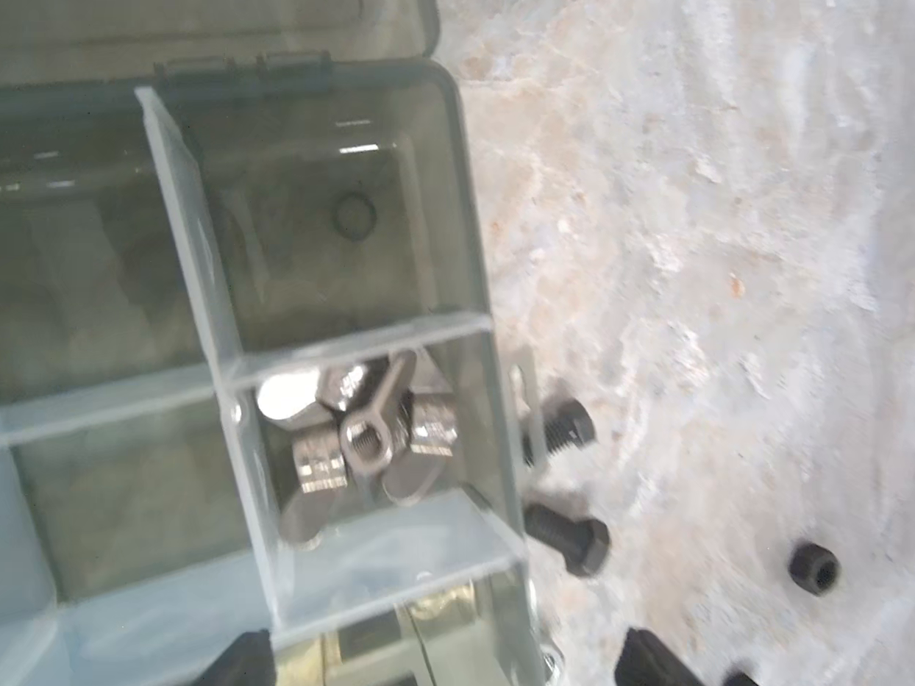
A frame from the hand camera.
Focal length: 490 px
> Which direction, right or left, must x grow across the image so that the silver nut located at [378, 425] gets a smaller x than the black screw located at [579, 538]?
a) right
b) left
a) right
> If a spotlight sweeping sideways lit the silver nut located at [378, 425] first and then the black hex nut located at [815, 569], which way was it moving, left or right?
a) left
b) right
b) right
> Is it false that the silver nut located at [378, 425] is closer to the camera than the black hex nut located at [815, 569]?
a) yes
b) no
b) no
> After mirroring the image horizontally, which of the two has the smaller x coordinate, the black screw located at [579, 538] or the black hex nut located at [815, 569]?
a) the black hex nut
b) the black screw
a) the black hex nut
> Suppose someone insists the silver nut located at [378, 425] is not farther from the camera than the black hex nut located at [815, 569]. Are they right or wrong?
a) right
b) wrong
a) right
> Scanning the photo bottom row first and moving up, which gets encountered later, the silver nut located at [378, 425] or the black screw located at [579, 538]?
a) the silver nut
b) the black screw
a) the silver nut
